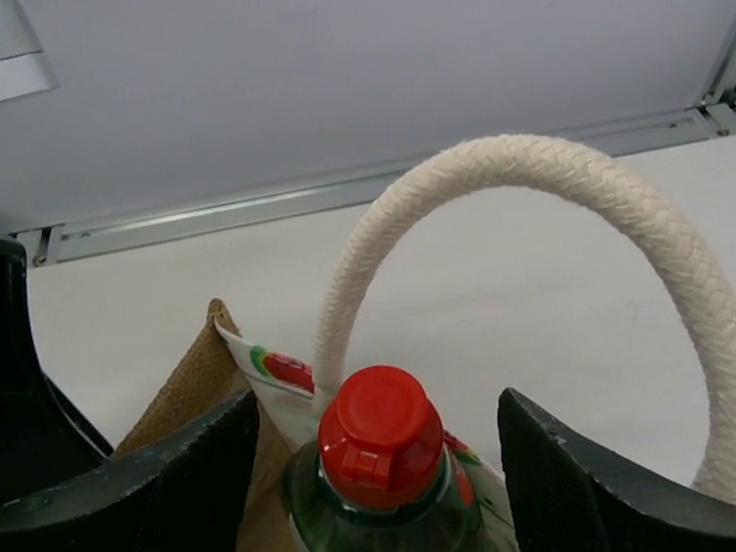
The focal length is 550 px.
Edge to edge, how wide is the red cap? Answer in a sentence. The red cap has a width of 2.9 cm.
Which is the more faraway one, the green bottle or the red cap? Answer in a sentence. Of the green bottle and the red cap, the camera is farther from the green bottle.
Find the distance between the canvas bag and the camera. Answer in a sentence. The canvas bag is at a depth of 9.5 cm.
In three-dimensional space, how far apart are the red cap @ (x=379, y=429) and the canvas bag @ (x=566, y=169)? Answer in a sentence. From the red cap @ (x=379, y=429) to the canvas bag @ (x=566, y=169) it is 6.5 cm.
